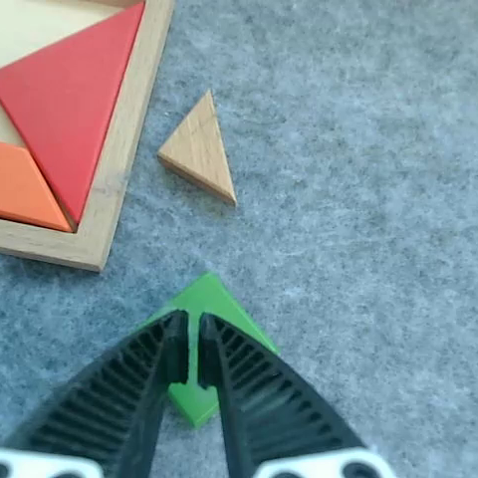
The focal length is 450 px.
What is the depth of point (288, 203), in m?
0.165
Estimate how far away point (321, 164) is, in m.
0.171
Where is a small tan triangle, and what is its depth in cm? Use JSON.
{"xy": [200, 149], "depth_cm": 16.0}
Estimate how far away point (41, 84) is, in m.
0.163
